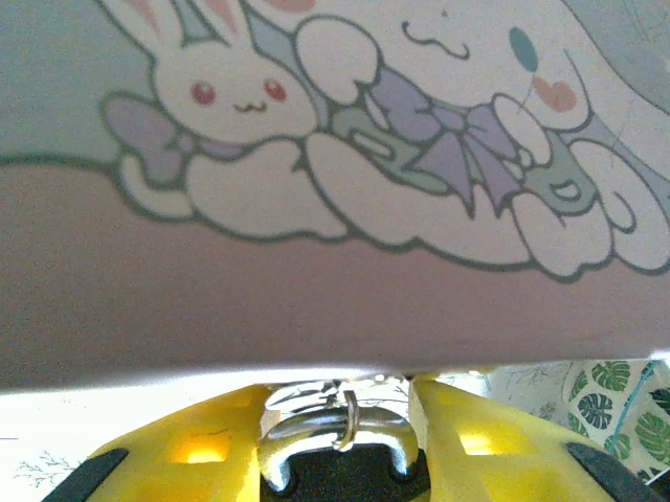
What's the distance to the padlock at [337, 476] from the camera position, in millimeters? Number only.
Answer: 58
What's nearer the camera in this picture, the surface at [133, 426] or the surface at [565, 438]?
Answer: surface at [565, 438]
Which one is closer up, the surface at [421, 466] or the silver shackle at [315, 433]?
Answer: silver shackle at [315, 433]
